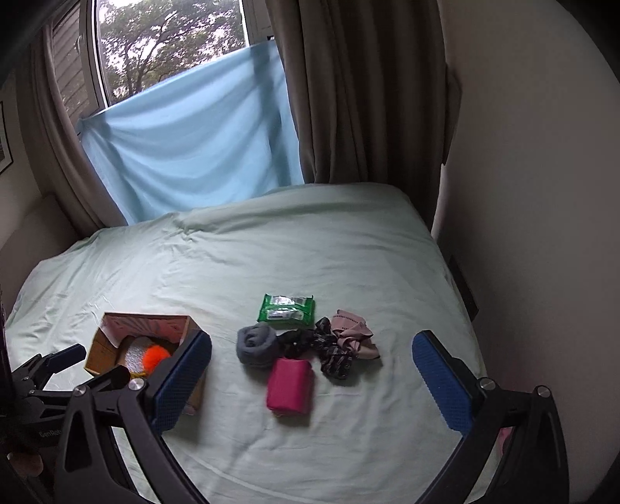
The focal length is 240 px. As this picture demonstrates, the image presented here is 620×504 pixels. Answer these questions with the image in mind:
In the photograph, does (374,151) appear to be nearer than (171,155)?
Yes

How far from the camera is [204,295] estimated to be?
548 millimetres

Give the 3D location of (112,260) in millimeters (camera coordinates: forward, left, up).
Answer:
(744, 824, 14)

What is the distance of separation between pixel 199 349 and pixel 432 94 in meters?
0.840

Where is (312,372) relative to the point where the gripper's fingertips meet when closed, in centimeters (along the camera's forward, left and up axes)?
(24.5, -0.2, -14.6)

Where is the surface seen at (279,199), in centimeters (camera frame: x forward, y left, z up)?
(72.6, 9.8, 20.1)

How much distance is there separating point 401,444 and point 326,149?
784mm

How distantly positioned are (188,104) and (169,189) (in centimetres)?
43.9

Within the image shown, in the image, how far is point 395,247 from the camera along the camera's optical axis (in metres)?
0.561

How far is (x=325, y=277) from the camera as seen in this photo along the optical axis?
531mm

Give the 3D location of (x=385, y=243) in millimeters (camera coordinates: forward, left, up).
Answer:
(572, -186, 50)

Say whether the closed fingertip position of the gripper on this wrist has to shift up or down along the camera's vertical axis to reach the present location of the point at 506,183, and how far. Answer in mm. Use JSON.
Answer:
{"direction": "up", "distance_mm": 227}

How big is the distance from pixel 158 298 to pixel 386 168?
85.1 centimetres

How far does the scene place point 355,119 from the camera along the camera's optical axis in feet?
2.149

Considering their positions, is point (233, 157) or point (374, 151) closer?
point (374, 151)

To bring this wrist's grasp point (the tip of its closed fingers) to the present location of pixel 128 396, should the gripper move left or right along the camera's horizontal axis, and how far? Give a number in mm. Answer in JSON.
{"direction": "left", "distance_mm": 67}

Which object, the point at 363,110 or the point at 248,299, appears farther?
the point at 363,110

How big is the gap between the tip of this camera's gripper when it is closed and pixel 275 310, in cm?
34.3

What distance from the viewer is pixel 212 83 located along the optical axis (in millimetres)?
687

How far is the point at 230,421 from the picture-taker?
332mm

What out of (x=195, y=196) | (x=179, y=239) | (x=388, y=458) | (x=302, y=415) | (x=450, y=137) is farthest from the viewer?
(x=195, y=196)

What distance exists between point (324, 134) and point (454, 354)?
26.94 inches

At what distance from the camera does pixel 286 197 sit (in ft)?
2.385

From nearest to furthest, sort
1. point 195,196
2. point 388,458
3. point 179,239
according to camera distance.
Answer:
point 388,458
point 179,239
point 195,196

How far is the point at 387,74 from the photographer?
1.814ft

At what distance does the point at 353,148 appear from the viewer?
0.718 m

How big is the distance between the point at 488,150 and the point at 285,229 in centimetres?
61.1
